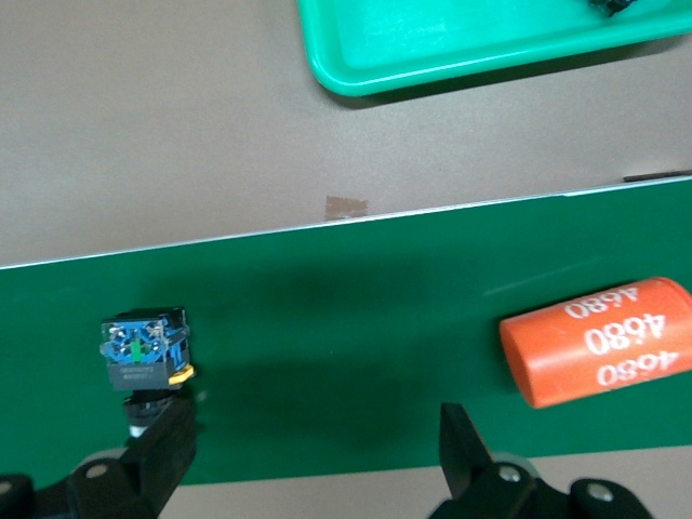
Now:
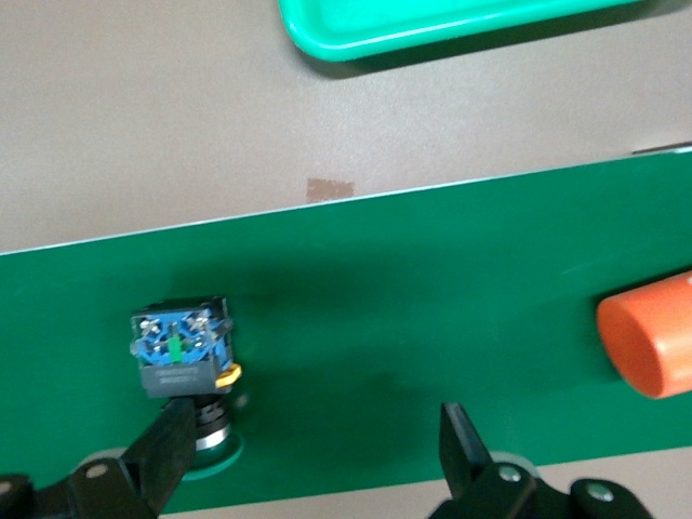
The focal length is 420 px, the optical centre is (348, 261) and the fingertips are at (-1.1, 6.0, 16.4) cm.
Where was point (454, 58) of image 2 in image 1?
[460, 92]
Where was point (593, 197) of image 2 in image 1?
[574, 222]
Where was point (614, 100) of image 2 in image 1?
[606, 130]
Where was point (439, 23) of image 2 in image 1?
[446, 63]
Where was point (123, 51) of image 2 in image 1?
[171, 83]
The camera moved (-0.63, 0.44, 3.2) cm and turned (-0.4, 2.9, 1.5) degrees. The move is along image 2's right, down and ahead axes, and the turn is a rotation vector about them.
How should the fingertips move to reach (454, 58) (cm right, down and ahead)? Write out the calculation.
Match in image 1: (460, 92)
Lens distortion: small
With the camera's turn undone = (460, 92) rotated by (0.4, -2.9, -1.5) degrees = (433, 88)
Shift in y = 88 - 58 = 30 px
Pixels from centre = 88 - 261 = -173 px
Depth = (focal length * move down - pixels from centre * move ahead) / shift = (420 * 0.44 - (-173) * 3.2) / 30 = (184.8 - (-553.6)) / 30 = 738.4 / 30 = 24.6 cm
Right of the camera = (x - centre x) * depth / focal length = (454 - 348) * 24.6 / 420 = 6.2 cm
Down from the camera = (y - centre y) * depth / focal length = (58 - 261) * 24.6 / 420 = -11.9 cm
Offset = (right, down, depth) - fingertips = (6.2, -11.9, 24.6) - (-1.1, 6.0, 16.4) = (7.3, -17.9, 8.2) cm
Would the fingertips close on that exact spot? no
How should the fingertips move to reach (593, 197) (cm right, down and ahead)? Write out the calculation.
Match in image 1: (574, 222)
Lens distortion: small
With the camera's turn undone = (574, 222) rotated by (0.4, -2.9, -1.5) degrees = (546, 215)
Shift in x = 546 - 593 = -47 px
Pixels from centre = 546 - 348 = 198 px
Depth = (focal length * move right - pixels from centre * move ahead) / shift = (420 * (-0.63) - 198 * 3.2) / (-47) = (-264.6 - 633.6) / (-47) = -898.2 / (-47) = 19.1 cm
Right of the camera = (x - centre x) * depth / focal length = (593 - 348) * 19.1 / 420 = 11.1 cm
Down from the camera = (y - centre y) * depth / focal length = (197 - 261) * 19.1 / 420 = -2.9 cm
Offset = (right, down, depth) - fingertips = (11.1, -2.9, 19.1) - (-1.1, 6.0, 16.4) = (12.2, -8.9, 2.7) cm
Would the fingertips close on that exact spot? no
